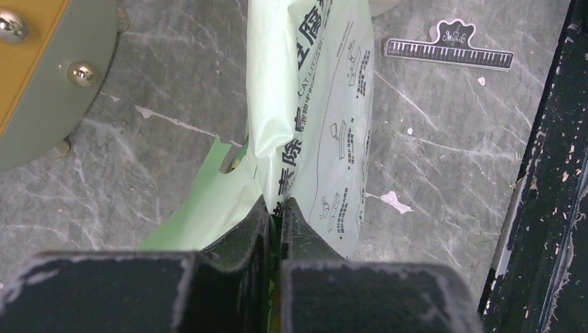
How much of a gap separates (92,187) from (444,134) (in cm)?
39.5

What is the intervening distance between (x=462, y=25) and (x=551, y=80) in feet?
0.407

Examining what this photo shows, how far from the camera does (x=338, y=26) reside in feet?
0.480

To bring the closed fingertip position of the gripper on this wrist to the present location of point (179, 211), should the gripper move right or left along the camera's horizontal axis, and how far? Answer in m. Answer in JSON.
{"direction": "left", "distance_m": 0.110}

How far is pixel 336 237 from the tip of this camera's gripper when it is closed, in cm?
5.1

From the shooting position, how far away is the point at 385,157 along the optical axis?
33.5 centimetres

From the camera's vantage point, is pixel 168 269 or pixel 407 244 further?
pixel 407 244

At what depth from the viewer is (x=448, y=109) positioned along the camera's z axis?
0.342m

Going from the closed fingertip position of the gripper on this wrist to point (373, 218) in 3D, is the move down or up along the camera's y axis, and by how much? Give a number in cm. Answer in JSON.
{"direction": "down", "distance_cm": 3.8}

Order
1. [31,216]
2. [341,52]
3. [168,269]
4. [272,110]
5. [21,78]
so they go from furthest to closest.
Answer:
[31,216], [21,78], [341,52], [272,110], [168,269]

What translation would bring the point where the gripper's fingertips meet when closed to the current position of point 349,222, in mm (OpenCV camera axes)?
(42, 17, 42)

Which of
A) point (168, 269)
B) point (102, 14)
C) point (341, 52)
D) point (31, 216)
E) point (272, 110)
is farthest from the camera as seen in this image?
point (31, 216)

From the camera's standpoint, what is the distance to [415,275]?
3.3cm

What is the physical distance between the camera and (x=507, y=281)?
1.071 feet

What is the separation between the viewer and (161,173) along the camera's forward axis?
32.5cm

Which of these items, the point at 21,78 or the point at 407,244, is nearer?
the point at 21,78

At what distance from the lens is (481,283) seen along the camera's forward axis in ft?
1.069

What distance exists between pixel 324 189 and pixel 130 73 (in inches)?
11.29

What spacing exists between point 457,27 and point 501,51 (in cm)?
6.0

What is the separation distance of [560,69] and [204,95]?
41.7 cm

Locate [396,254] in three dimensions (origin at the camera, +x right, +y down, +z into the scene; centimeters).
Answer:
(11.3, 9.4, 32.6)

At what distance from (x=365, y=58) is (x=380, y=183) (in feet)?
0.585

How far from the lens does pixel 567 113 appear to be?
0.346m

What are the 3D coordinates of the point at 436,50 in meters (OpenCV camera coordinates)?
(0.168, -0.137, 0.348)

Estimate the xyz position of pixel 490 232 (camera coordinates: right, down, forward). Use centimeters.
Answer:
(22.1, 7.1, 33.1)

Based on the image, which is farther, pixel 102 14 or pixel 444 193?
pixel 444 193

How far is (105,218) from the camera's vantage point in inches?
12.54
